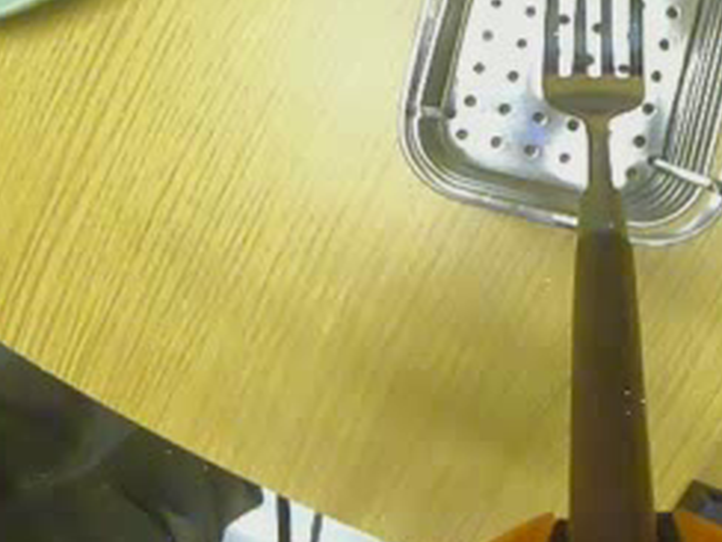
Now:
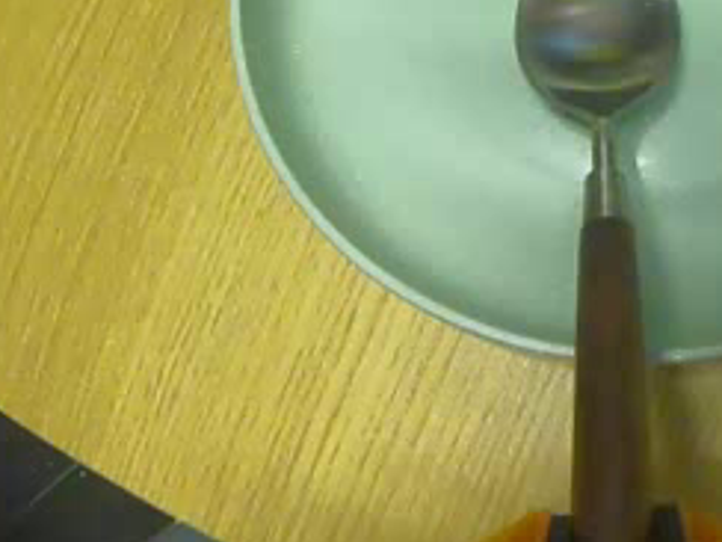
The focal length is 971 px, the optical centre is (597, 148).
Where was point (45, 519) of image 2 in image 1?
out of view
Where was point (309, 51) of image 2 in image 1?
out of view
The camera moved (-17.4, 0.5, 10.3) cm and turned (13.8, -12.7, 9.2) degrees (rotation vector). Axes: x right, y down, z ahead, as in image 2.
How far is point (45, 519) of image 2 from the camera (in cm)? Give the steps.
Same point in image 1: out of view, so can't triangulate
Estimated depth ≈ 67.6 cm
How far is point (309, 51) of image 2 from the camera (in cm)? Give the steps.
Same point in image 1: out of view, so can't triangulate
Estimated depth ≈ 24.0 cm
